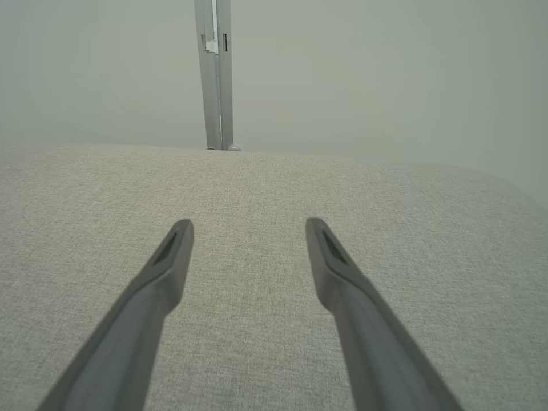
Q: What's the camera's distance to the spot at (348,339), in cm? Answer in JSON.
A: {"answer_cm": 7.3}
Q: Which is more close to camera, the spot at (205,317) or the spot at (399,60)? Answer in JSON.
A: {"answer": "spot at (205,317)"}
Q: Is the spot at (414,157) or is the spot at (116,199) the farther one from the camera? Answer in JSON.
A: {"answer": "spot at (414,157)"}
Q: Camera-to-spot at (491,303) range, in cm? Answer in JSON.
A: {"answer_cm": 23.1}
